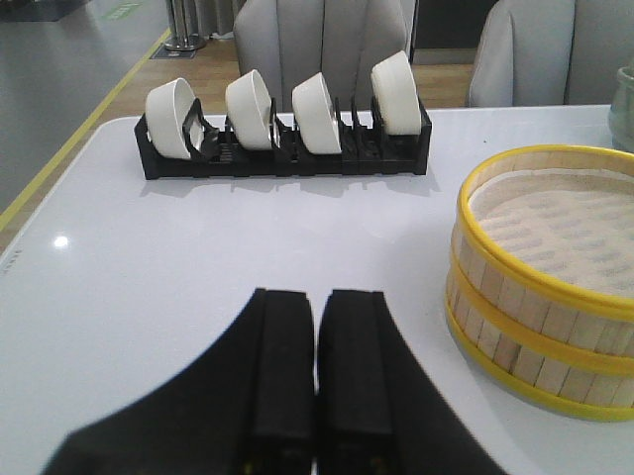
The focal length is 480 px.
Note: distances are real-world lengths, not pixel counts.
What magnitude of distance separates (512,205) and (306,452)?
42.6cm

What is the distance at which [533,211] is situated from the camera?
0.447m

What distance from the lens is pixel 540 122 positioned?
836mm

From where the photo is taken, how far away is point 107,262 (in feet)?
1.803

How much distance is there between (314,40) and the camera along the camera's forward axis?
4.673 feet

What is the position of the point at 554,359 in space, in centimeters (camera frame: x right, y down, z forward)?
(17.8, 10.9, 36.9)

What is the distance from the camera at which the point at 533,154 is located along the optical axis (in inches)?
18.15

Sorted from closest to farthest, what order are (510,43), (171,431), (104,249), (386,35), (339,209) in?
(171,431)
(104,249)
(339,209)
(510,43)
(386,35)

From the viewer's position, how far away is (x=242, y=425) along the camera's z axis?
0.231ft

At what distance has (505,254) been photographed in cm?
35.4

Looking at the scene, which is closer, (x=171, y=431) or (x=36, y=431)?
(x=171, y=431)

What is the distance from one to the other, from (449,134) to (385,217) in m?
0.266

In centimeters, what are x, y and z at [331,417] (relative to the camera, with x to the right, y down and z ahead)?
(0.2, 3.2, 7.7)

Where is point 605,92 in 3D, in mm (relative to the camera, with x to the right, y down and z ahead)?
(589, -252, 1002)

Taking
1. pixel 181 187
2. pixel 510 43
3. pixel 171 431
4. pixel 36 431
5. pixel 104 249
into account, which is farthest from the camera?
pixel 510 43

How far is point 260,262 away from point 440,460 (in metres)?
0.486

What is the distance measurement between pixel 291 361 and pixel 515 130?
2.670ft

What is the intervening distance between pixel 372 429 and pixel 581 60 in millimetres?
1132

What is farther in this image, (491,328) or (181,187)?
(181,187)

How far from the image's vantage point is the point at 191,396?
75 mm

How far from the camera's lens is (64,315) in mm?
484

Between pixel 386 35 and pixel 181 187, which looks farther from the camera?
pixel 386 35

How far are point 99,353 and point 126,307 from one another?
0.058 m
